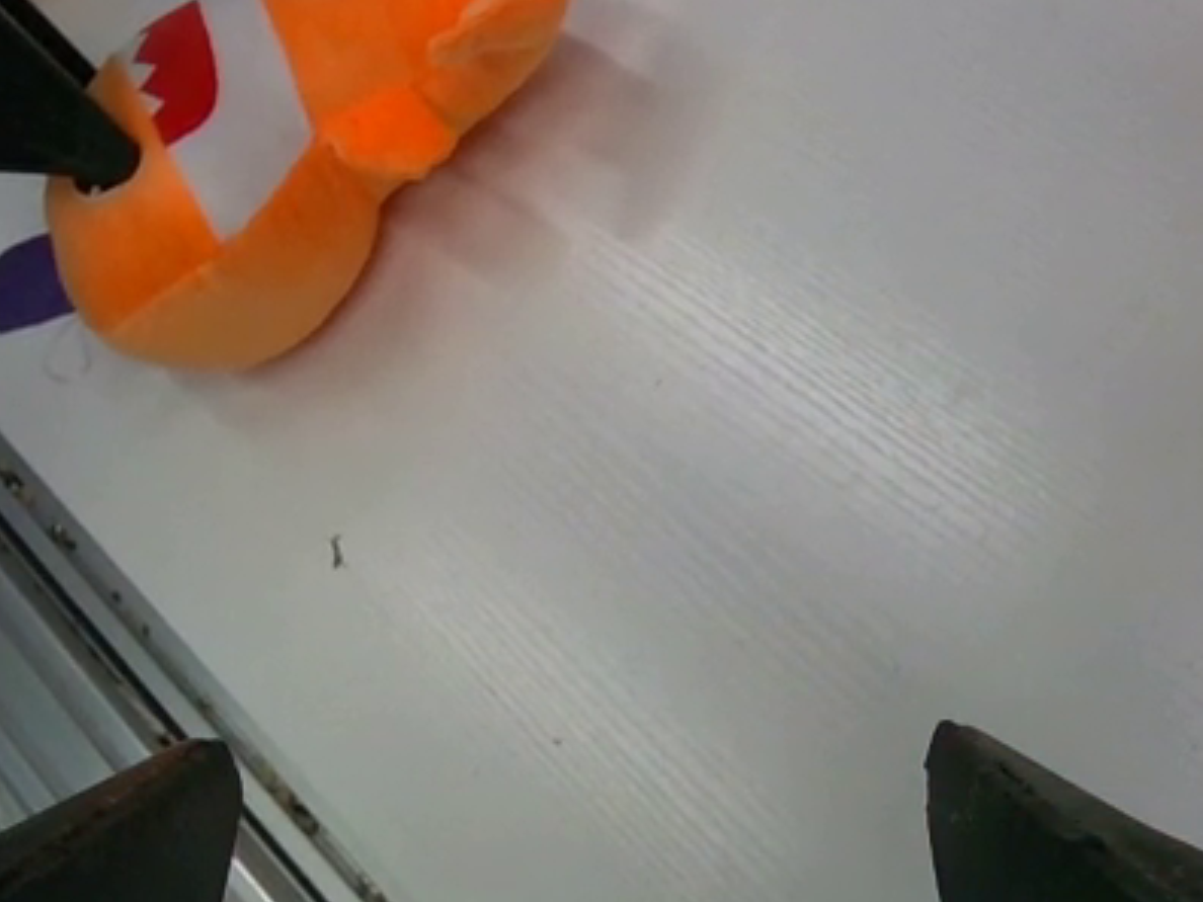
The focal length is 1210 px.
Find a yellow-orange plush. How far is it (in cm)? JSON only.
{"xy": [281, 104], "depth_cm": 39.5}
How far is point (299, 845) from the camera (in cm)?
43.6
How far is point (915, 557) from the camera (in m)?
0.354
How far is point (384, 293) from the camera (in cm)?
44.6
